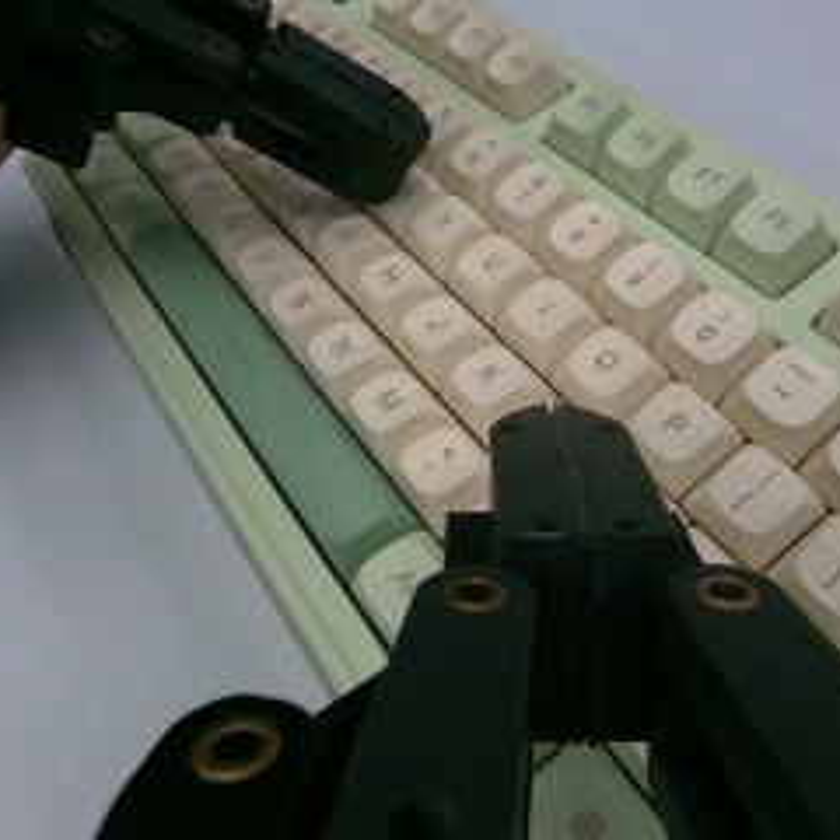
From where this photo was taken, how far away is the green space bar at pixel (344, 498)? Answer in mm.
146 mm, roughly.
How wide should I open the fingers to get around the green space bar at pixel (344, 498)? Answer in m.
Roughly 0.017 m.
